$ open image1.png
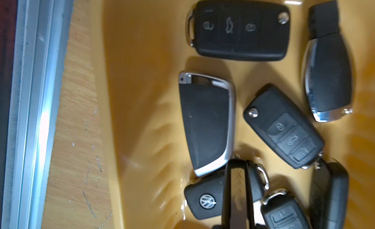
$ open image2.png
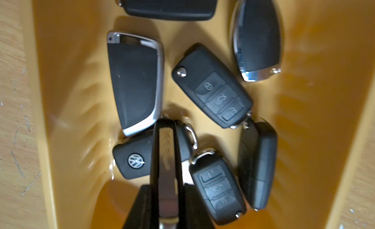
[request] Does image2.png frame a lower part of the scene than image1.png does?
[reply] yes
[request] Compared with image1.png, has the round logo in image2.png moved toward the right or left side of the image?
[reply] left
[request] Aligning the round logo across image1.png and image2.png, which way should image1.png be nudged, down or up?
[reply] up
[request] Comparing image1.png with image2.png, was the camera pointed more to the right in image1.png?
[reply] no
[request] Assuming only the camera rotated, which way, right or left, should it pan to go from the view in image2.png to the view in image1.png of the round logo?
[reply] left
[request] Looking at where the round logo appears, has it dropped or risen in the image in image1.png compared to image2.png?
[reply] dropped
